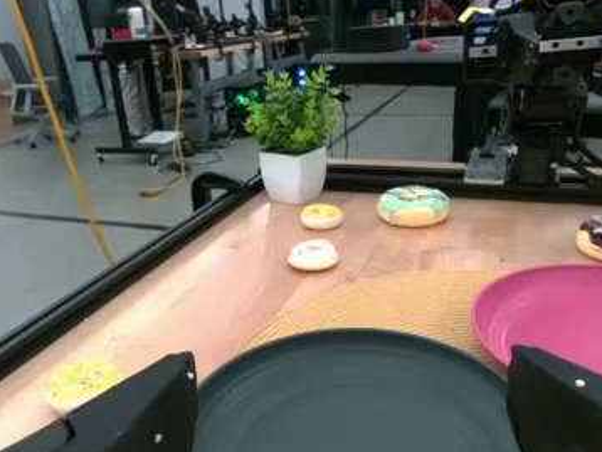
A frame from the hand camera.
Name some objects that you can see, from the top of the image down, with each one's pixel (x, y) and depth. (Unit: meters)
- potted green plant: [293, 123], 0.670 m
- green frosted donut: [399, 205], 0.631 m
- white frosted donut: [315, 215], 0.648 m
- white frosted donut: [318, 254], 0.541 m
- yellow frosted donut: [71, 385], 0.361 m

